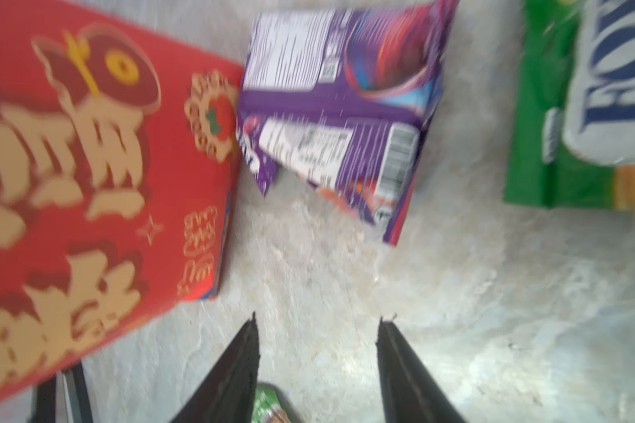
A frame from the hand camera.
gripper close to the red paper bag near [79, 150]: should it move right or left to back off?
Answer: Right
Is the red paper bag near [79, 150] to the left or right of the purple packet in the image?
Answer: Left
